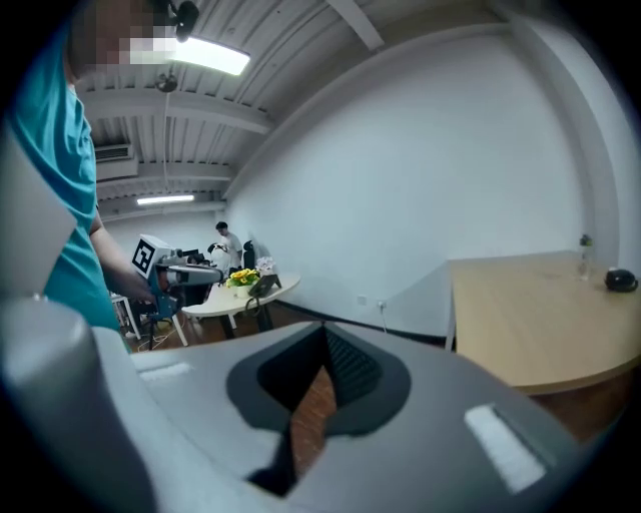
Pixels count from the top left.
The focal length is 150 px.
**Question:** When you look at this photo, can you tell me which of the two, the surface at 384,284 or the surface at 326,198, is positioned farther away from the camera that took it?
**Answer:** The surface at 326,198.

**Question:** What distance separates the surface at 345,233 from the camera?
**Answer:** 1.35 m.

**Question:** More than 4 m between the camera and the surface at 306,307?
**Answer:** No.

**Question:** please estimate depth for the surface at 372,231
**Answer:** 1.18 m.

